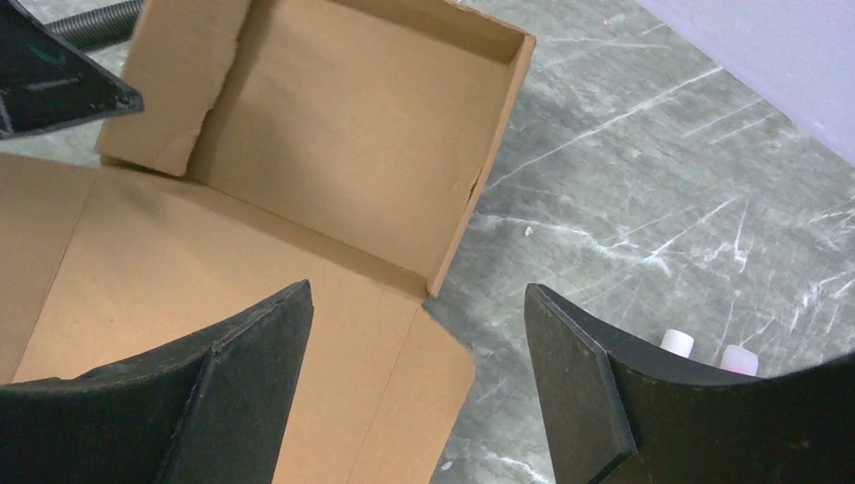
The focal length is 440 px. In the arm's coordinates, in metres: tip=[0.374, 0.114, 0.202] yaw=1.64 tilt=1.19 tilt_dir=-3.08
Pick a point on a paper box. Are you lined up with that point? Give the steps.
Paper box: pixel (331, 163)
Where the gripper would land if it went straight down: (423, 335)
Offset right in the picture ~ -0.079 m
Offset up in the picture ~ 0.148 m
Picture right, in the arm's axes = (cos(yaw), sin(yaw)) = (cos(1.64), sin(1.64)) = (-0.069, 0.998)
Picture up, in the arm's axes = (-sin(yaw), cos(yaw)) = (-0.998, -0.069)
Move = offset right * picture right + offset up * picture up = -0.079 * (-0.069, 0.998) + 0.148 * (-0.998, -0.069) = (-0.142, -0.089) m
Goal = tip + move = (0.374, 0.114) + (-0.142, -0.089) = (0.232, 0.025) m
Distance to move = sqrt((-0.142)**2 + (-0.089)**2) = 0.168 m
Lined up (within 0.02 m)? 0.168 >= 0.02, so no
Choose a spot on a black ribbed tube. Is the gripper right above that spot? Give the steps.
Black ribbed tube: pixel (99, 27)
Where the gripper would land if it went straight down: (423, 335)
Offset right in the picture ~ -0.296 m
Offset up in the picture ~ 0.276 m
Picture right, in the arm's axes = (cos(yaw), sin(yaw)) = (cos(1.64), sin(1.64)) = (-0.069, 0.998)
Picture up, in the arm's axes = (-sin(yaw), cos(yaw)) = (-0.998, -0.069)
Move = offset right * picture right + offset up * picture up = -0.296 * (-0.069, 0.998) + 0.276 * (-0.998, -0.069) = (-0.255, -0.314) m
Goal = tip + move = (0.374, 0.114) + (-0.255, -0.314) = (0.119, -0.200) m
Distance to move = sqrt((-0.255)**2 + (-0.314)**2) = 0.405 m
Lined up (within 0.02 m)? 0.405 >= 0.02, so no
